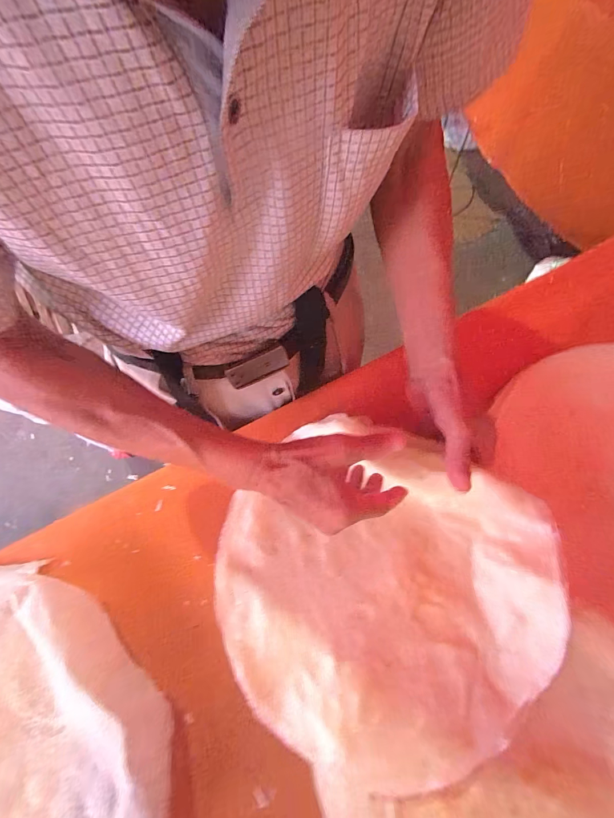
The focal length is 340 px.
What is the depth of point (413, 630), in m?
0.318
